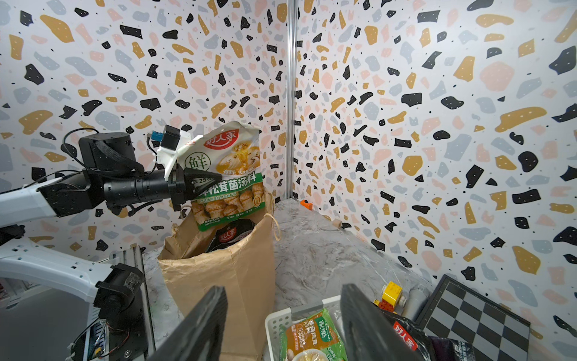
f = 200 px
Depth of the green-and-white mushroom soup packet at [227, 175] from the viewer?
44.1 cm
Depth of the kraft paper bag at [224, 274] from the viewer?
35.6 cm
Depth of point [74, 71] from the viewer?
55.2 cm
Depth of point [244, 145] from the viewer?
43.6 cm
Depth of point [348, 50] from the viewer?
72.0 cm
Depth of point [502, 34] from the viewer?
44.3 cm
